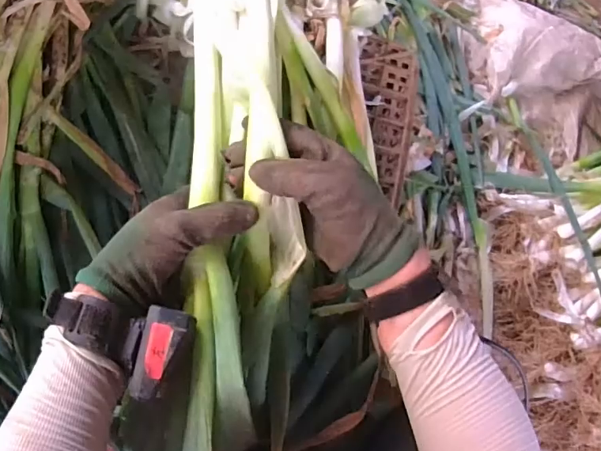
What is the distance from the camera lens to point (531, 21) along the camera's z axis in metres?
1.013

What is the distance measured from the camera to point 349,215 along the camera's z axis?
1.106ft

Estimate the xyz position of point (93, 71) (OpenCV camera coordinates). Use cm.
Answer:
(-25.4, -20.5, 56.2)

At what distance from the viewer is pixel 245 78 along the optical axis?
0.377 metres

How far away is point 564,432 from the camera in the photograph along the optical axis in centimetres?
68.1

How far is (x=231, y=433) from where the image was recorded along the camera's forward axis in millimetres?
345

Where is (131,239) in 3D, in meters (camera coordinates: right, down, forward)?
(-0.121, 0.009, 0.336)

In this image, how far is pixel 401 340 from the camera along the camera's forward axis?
353mm

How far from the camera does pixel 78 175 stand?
52.5 cm

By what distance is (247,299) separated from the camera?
1.327 feet

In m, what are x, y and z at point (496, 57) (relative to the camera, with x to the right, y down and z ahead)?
(0.482, -0.397, 1.042)

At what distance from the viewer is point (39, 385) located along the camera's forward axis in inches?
10.89

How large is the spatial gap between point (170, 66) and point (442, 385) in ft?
1.782
